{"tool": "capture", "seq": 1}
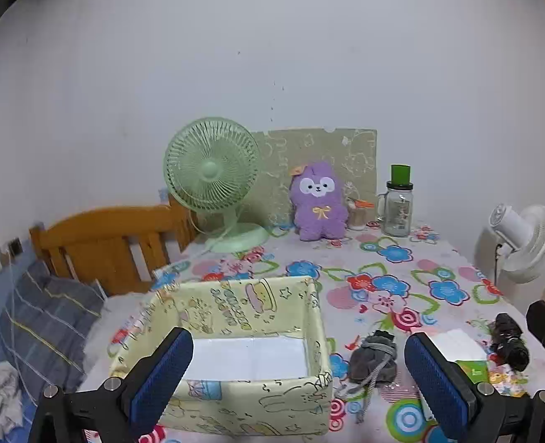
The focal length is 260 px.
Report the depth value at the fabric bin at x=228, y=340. 315 mm
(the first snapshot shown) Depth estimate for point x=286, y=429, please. 174 mm
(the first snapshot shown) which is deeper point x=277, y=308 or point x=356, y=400 Point x=277, y=308
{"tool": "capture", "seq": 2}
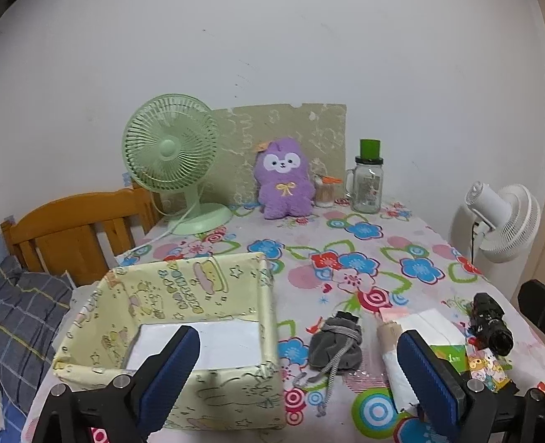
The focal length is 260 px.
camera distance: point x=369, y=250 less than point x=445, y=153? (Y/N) Y
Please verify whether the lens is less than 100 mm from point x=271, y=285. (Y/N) N
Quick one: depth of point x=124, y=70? 583 mm
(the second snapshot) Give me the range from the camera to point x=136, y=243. 792 mm
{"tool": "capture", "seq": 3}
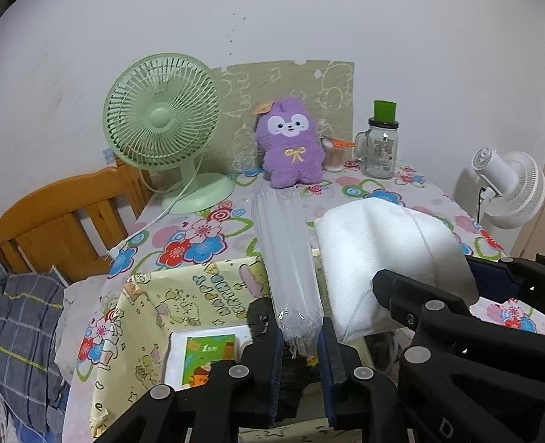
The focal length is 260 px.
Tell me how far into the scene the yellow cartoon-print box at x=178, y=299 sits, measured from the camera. 233 mm
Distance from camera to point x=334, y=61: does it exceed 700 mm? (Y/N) N
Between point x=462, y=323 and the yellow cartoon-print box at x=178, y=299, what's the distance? 237 mm
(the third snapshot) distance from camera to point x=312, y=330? 108 mm
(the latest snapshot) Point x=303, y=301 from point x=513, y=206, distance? 833 mm
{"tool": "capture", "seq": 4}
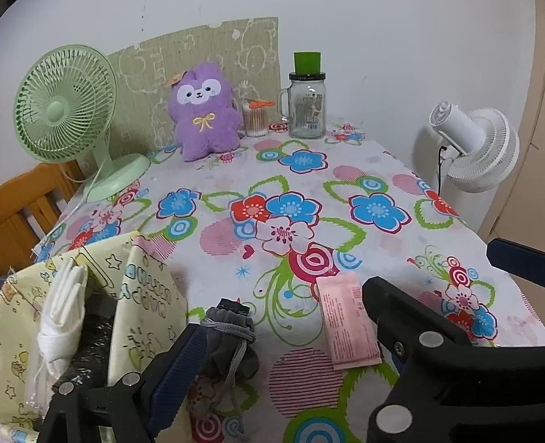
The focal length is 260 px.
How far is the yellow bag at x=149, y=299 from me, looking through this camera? 151 mm
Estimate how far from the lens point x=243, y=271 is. 256 mm
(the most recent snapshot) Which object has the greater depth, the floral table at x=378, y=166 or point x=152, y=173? Point x=152, y=173
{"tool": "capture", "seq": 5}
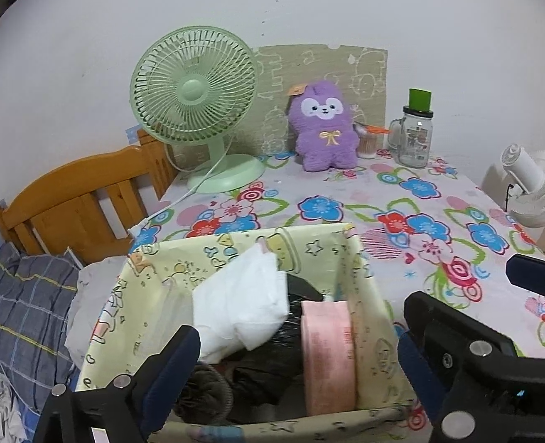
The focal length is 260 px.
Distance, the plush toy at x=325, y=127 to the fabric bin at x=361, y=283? 419 mm
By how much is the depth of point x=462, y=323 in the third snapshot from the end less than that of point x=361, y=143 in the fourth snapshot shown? 436 mm
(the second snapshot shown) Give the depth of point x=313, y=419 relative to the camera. 176 mm
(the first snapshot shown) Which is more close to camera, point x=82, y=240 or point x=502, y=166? Point x=502, y=166
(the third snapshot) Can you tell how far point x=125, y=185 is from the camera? 603 mm
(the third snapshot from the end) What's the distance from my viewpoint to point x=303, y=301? 112 mm
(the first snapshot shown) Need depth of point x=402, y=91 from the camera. 625 mm
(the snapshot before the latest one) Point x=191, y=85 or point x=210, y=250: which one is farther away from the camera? Point x=191, y=85
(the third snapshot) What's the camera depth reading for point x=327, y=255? 136 mm
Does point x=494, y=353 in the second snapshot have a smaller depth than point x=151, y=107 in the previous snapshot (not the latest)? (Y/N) Y
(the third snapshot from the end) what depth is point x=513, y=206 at 524 mm
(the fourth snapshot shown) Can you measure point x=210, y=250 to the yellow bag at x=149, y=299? 137 mm
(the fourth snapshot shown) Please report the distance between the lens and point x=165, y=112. 545 mm
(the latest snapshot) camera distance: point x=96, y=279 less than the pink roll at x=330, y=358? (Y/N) N
